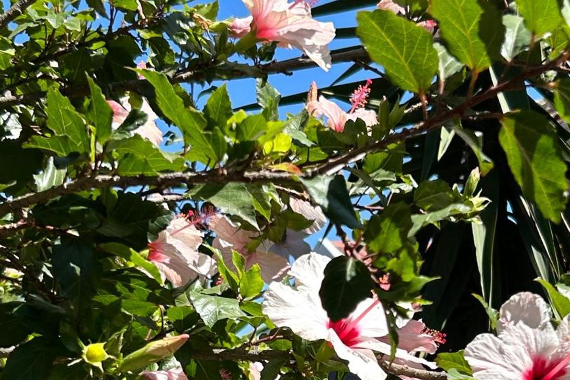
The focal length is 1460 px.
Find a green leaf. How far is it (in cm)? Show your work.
Location: (535, 160)
Endpoints: (516, 111), (558, 220)
Apparent size = sqrt((558 - 516)^2 + (220 - 111)^2) = 117 px
True size ≈ 7.1 cm
Depth = focal length * true size / apparent size = 1460 * 7.1 / 117 = 88.6 cm
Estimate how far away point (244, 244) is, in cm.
125.9
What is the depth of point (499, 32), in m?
0.865
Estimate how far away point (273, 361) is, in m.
1.128
